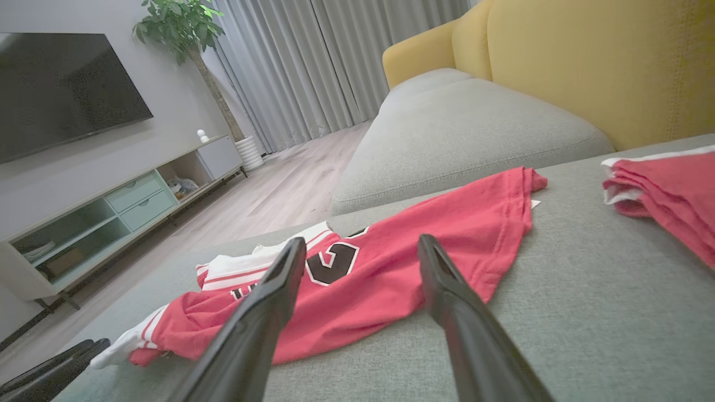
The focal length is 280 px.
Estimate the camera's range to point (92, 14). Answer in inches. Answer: 82.0 in
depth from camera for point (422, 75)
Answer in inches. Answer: 83.6 in
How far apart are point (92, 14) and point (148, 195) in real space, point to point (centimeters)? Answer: 163.1 cm
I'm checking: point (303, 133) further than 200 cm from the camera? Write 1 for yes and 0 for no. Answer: 1
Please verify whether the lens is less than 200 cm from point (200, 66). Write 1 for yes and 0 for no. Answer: 0
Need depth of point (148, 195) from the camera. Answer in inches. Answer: 77.9 in
